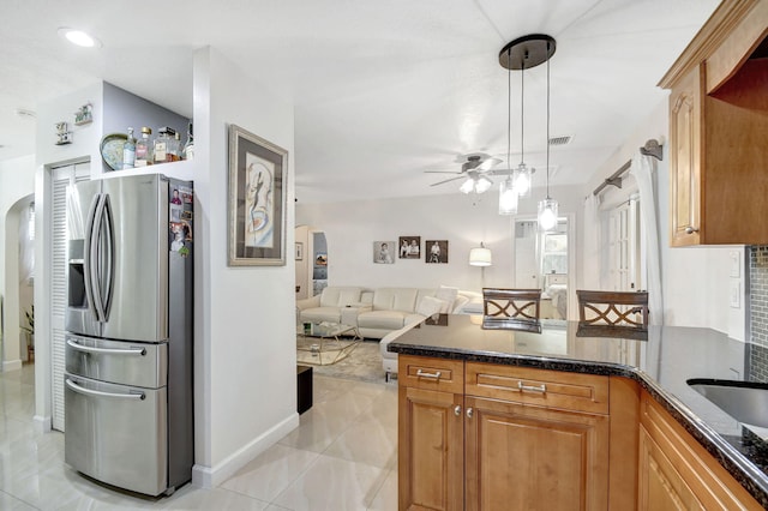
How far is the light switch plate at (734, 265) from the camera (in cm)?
164.1
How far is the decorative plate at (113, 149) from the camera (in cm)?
231.1
